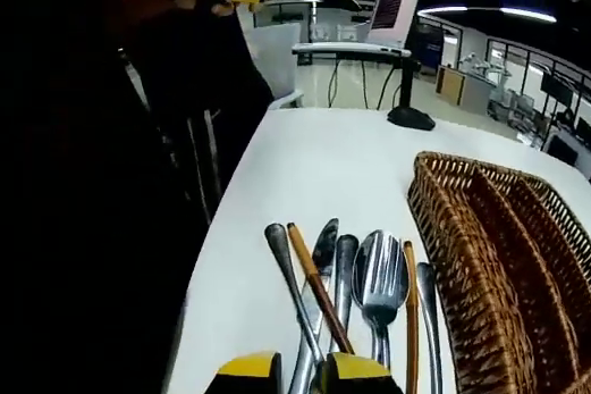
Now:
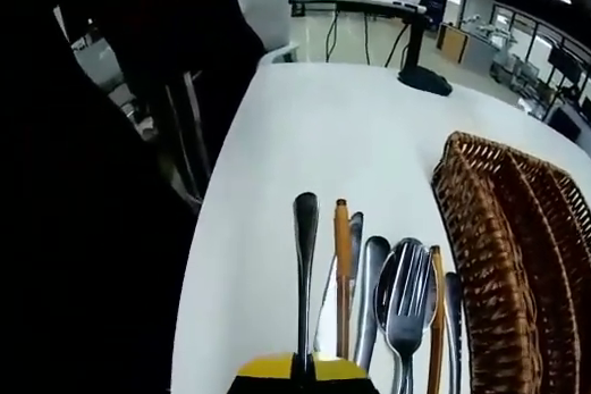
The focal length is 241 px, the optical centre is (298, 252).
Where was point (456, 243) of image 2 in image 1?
[429, 244]
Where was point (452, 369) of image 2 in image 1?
[430, 341]
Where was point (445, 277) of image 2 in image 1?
[417, 265]
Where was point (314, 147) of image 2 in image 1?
[309, 173]
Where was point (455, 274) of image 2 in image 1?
[427, 264]
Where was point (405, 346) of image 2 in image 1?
[380, 318]
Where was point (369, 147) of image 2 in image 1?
[354, 173]
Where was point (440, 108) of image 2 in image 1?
[423, 141]
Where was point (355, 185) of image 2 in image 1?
[340, 200]
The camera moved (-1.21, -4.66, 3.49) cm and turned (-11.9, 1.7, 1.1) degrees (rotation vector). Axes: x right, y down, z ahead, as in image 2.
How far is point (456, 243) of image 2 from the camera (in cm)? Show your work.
In image 1: (429, 244)
Lens distortion: too large to triangulate
Depth ≈ 15.8 cm
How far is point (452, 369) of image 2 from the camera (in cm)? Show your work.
In image 1: (430, 341)
Lens distortion: too large to triangulate
Depth ≈ 12.2 cm
